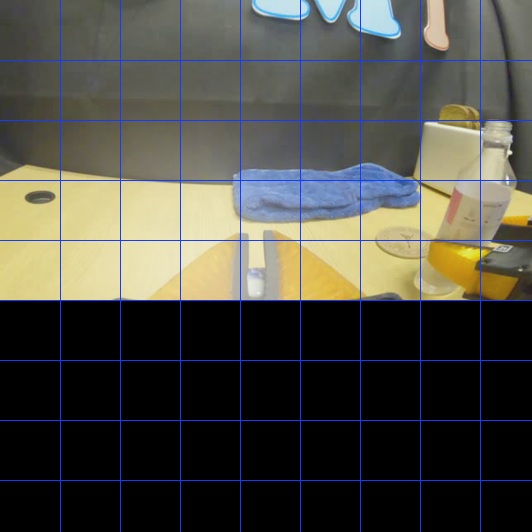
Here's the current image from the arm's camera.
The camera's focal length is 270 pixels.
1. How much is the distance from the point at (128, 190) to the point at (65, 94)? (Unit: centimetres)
25.2 centimetres
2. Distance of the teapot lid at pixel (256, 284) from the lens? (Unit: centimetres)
10.2 centimetres
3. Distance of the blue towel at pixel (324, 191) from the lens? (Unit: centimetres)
44.4 centimetres
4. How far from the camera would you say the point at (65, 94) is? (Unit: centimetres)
39.8 centimetres
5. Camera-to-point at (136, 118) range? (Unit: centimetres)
45.1 centimetres
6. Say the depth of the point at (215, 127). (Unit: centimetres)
49.2 centimetres
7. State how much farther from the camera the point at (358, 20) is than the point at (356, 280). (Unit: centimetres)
23.8 centimetres
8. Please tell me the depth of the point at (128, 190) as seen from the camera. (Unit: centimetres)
44.0 centimetres
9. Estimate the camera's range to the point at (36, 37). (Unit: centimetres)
33.7 centimetres
